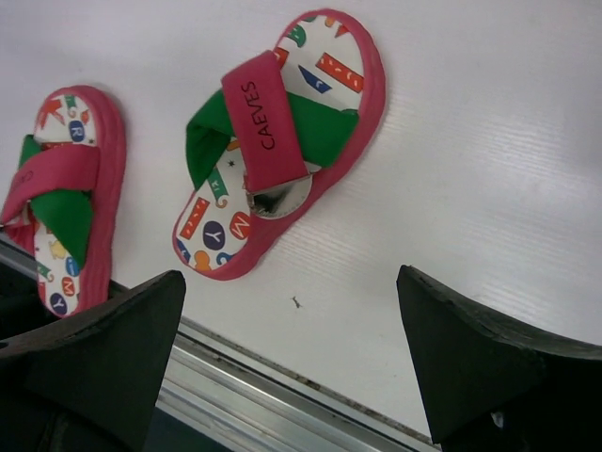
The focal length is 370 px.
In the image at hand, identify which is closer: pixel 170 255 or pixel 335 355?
pixel 335 355

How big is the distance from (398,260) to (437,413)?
0.22 metres

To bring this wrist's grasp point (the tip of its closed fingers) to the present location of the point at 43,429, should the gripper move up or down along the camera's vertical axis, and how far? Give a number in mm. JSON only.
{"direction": "down", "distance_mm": 19}

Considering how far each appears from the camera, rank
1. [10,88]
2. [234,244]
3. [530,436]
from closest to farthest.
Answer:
[530,436] → [234,244] → [10,88]

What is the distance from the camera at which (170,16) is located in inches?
13.82

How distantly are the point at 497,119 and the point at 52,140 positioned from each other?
42.1 cm

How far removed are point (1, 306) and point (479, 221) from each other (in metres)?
0.51

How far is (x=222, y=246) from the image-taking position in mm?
333

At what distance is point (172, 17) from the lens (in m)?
0.35

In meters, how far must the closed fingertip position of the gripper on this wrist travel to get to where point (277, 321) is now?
0.23

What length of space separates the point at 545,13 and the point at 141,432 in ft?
1.11

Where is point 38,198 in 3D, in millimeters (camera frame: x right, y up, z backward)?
(-245, 28, -341)

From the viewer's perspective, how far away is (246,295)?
0.38 m

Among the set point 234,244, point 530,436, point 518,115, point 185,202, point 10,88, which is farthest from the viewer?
point 10,88

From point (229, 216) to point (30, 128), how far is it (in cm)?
29.9

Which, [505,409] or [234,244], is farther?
[234,244]

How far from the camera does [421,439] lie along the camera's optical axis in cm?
34.1

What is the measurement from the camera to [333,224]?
0.33 m

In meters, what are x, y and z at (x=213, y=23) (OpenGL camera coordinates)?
(-0.082, 0.189, -0.338)

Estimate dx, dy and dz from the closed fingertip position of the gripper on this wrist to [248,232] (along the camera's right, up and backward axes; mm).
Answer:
(-41, 16, -171)

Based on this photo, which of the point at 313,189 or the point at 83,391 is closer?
the point at 83,391

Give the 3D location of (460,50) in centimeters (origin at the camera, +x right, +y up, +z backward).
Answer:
(12.0, 13.5, -27.9)

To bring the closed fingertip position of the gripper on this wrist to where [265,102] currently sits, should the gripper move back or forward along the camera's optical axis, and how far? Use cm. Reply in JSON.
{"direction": "forward", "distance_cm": 10.1}

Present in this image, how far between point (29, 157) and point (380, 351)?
1.312 feet

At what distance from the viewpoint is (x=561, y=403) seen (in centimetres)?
5.6

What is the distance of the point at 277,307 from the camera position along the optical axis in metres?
0.37

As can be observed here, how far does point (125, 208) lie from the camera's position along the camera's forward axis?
407 millimetres
